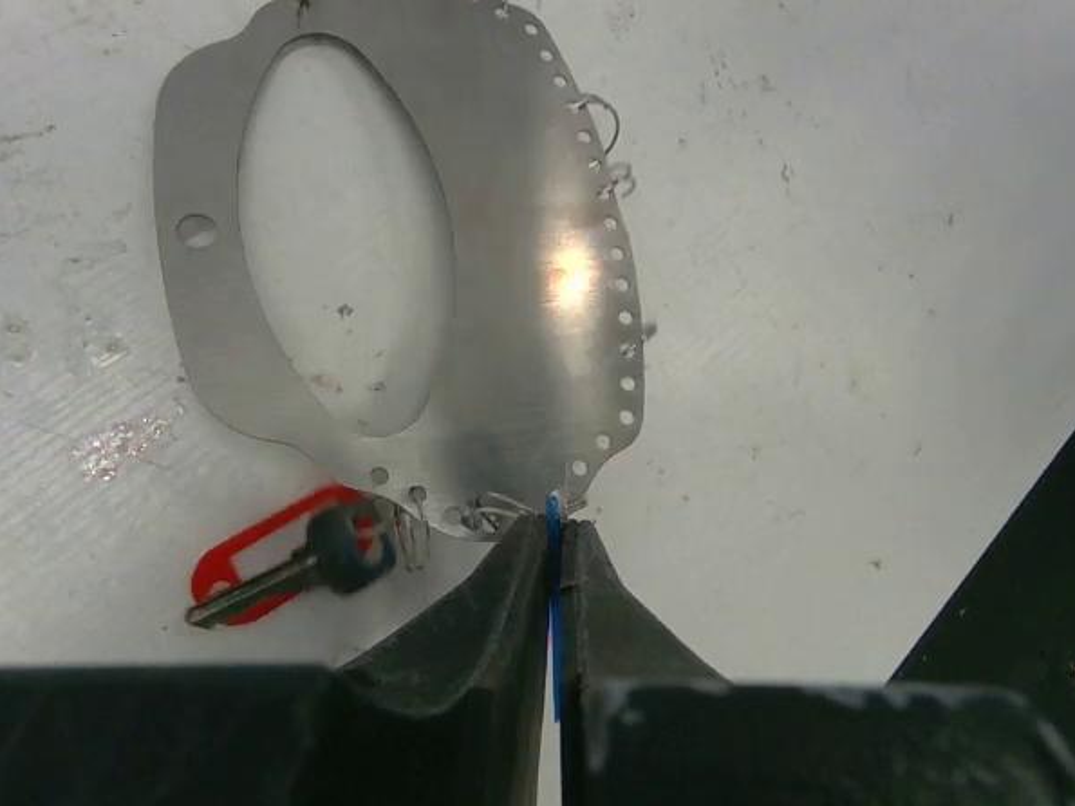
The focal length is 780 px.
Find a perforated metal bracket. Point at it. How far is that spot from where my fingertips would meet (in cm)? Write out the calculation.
Where the fingertips would meet: at (557, 532), depth ≈ 14.9 cm
Perforated metal bracket: at (528, 420), depth ≈ 22.7 cm
Forward = object depth - fingertip depth = 22.7 - 14.9 = 7.8 cm
Right of the fingertips ≈ -1.1 cm
Down from the fingertips ≈ -2.4 cm
Total distance = √(forward² + right² + down²) = √(7.8² + (-1.1)² + (-2.4)²) = 8.2 cm
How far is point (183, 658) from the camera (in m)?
0.19
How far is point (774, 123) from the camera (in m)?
0.29
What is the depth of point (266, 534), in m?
0.20
